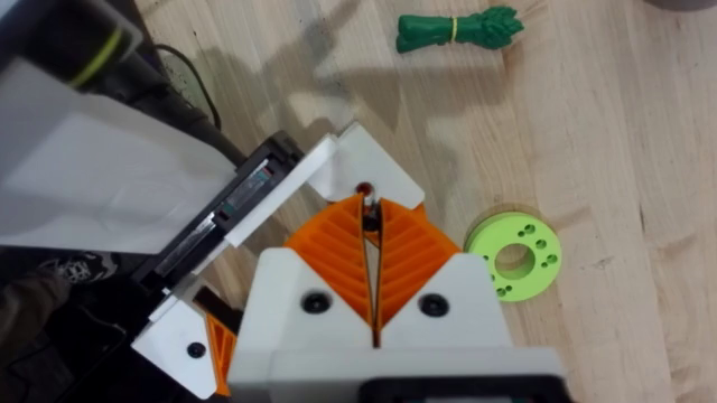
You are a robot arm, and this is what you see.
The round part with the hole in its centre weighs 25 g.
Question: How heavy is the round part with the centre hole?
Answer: 25 g

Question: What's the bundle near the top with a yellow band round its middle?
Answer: It looks like a toy bunch of asparagus.

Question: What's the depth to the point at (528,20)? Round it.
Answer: 35 centimeters.

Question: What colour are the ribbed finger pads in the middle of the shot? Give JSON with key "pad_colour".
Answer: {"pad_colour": "orange"}

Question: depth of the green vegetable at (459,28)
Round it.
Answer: 33 centimeters.

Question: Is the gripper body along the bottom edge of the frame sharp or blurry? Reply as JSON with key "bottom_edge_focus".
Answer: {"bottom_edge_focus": "blurry"}

